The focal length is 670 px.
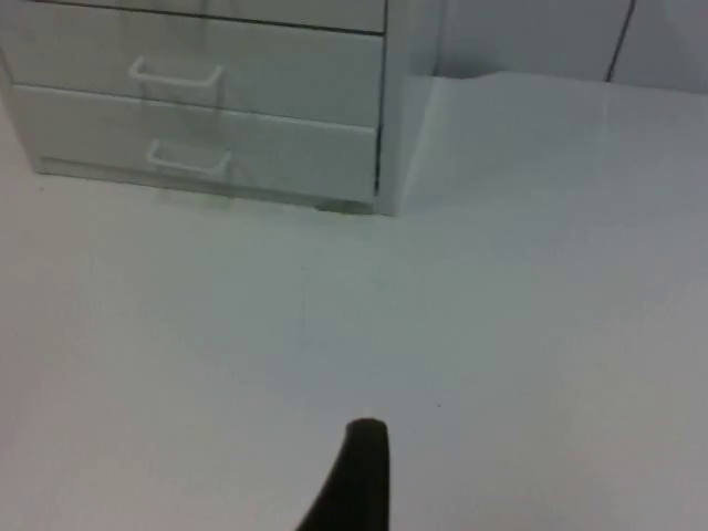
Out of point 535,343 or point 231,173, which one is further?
point 231,173

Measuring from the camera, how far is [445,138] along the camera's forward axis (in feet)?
2.255

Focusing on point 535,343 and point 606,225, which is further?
point 606,225

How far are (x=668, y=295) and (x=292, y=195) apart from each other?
32.6 centimetres

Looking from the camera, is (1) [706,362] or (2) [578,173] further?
(2) [578,173]

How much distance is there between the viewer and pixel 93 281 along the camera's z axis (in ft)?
1.821

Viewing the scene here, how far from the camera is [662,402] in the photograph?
0.478 m

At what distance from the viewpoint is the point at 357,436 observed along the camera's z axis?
10.9 centimetres

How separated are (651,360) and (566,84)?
1.231 ft

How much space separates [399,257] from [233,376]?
0.577ft

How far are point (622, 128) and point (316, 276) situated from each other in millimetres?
369

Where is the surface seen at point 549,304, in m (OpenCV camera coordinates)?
(0.156, 0.016, 0.538)

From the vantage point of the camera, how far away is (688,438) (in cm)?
45.9

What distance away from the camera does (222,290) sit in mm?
549

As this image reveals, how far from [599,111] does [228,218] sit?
16.07 inches

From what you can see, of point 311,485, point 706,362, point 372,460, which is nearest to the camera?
point 372,460

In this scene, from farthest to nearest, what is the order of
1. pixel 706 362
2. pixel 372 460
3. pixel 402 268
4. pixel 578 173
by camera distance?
pixel 578 173
pixel 402 268
pixel 706 362
pixel 372 460

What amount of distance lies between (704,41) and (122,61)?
0.580 metres

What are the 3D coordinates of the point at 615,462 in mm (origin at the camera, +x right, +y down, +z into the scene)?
(172, 117, 447)

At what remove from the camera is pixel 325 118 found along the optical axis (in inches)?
21.12

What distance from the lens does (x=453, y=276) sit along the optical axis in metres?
0.559

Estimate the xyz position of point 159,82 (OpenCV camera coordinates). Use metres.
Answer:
(-0.149, -0.156, 0.523)

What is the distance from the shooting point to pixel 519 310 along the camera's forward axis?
0.534 meters
